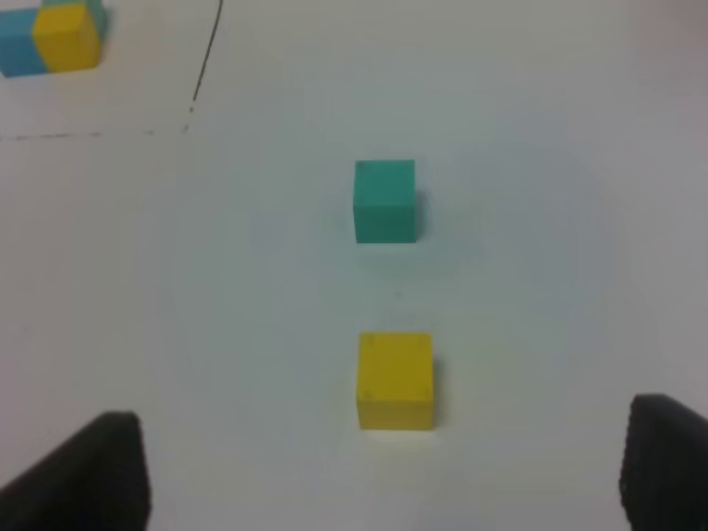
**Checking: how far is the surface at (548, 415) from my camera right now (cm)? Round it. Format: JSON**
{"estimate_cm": 36}

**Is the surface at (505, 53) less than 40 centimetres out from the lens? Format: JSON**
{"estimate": false}

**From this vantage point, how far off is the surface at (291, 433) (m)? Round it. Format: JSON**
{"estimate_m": 0.37}

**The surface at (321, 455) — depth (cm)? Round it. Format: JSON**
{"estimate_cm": 36}

